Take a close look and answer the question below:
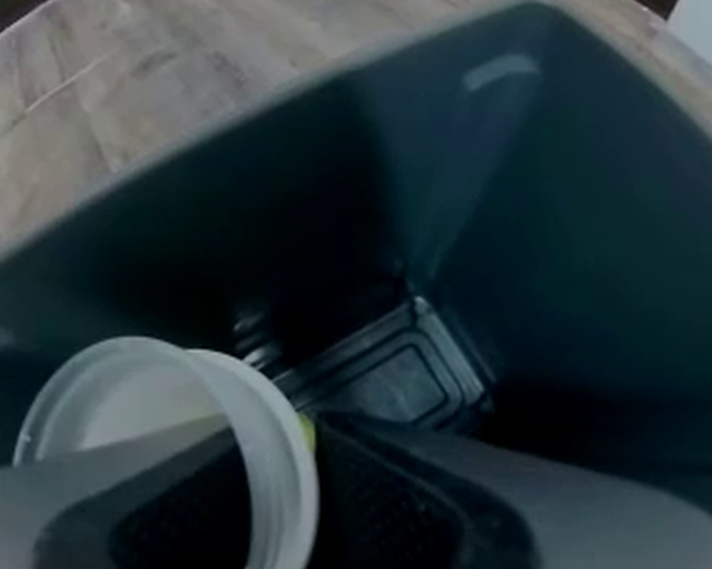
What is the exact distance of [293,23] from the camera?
49.7cm

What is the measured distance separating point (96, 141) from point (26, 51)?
0.437 m

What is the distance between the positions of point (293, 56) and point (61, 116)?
0.393 meters

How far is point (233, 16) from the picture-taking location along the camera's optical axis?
50.8 cm

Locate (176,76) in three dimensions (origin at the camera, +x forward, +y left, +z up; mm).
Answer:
(468, 264, 311)

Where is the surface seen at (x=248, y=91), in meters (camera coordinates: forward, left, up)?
(0.453, 0.140, 0.261)

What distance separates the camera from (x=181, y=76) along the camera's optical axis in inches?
18.36

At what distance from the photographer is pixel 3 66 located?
509mm

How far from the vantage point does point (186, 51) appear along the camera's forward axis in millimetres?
484

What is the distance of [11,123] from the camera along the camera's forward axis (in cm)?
45.4

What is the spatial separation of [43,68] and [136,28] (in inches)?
8.23

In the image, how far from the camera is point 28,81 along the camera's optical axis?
485 mm

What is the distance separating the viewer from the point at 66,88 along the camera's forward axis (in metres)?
0.472

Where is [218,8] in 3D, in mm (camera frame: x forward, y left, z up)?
(518, 226, 477)

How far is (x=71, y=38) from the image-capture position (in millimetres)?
518
